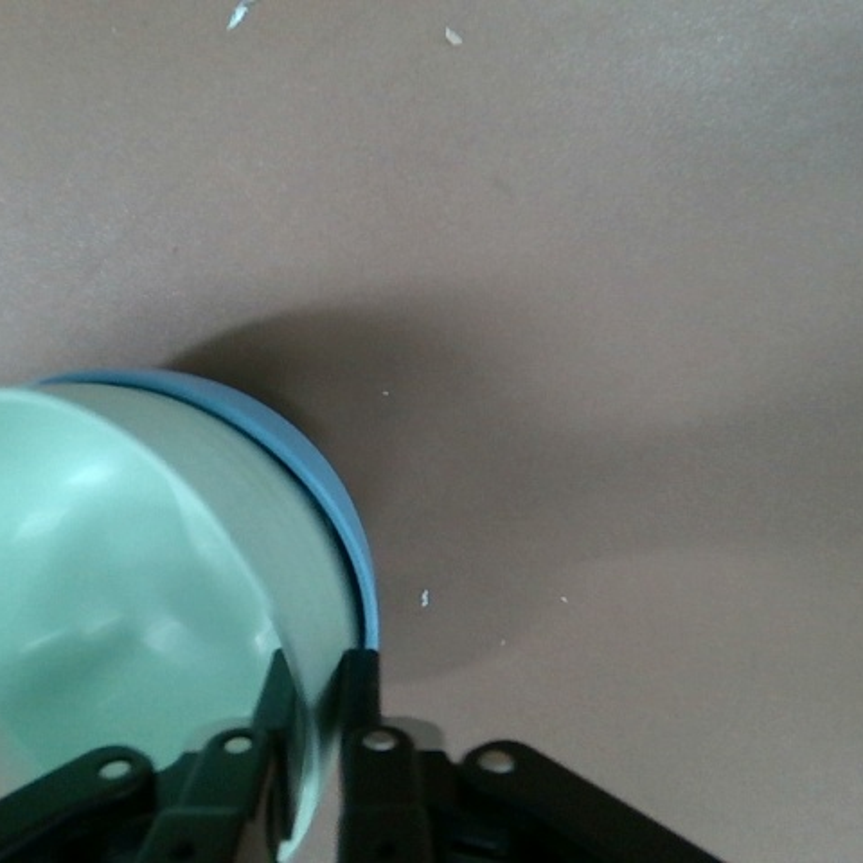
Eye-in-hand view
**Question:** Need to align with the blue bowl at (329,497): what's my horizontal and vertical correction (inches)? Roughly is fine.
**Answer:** right: 0 in; up: 2 in

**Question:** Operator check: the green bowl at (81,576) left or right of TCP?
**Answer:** left

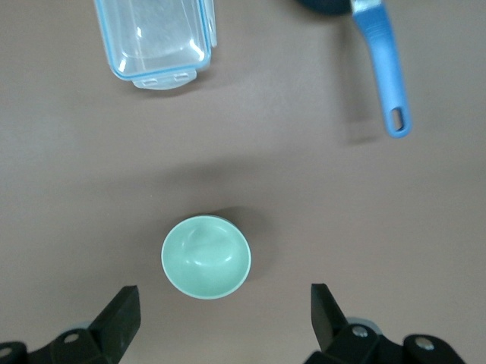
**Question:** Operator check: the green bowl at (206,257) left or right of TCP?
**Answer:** left

